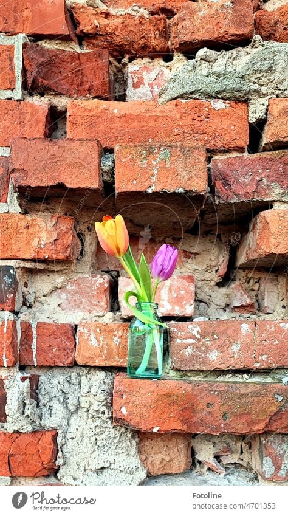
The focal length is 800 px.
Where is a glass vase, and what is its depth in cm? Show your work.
Pixel: (145, 344)
Edge pixels: (144, 377), (147, 302)
Span in pixels = √((147 − 144)² + (377 − 302)²) = 75 px
Actual span ≈ 10.1 cm
Depth = focal length × actual span / span in pixels = 800 × 10.1 / 75 = 107.7 cm
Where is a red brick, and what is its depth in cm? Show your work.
Pixel: (160, 123)
Edge pixels: (67, 120), (247, 126)
Span in pixels = √((247 − 67)² + (126 − 120)²) = 180 px
Actual span ≈ 25.3 cm
Depth = focal length × actual span / span in pixels = 800 × 25.3 / 180 = 112.4 cm
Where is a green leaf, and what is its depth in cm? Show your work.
Pixel: (145, 278)
Edge pixels: (142, 253), (148, 301)
Span in pixels = √((148 − 142)² + (301 − 253)²) = 48 px
Actual span ≈ 6.6 cm
Depth = focal length × actual span / span in pixels = 800 × 6.6 / 48 = 110.0 cm
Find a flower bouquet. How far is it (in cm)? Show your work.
Pixel: (143, 295)
Edge pixels: (119, 214), (154, 377)
Span in pixels = √((154 − 119)² + (377 − 214)²) = 167 px
Actual span ≈ 22.3 cm
Depth = focal length × actual span / span in pixels = 800 × 22.3 / 167 = 106.8 cm
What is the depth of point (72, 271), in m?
1.15
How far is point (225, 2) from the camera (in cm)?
112.8
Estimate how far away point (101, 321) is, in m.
1.12
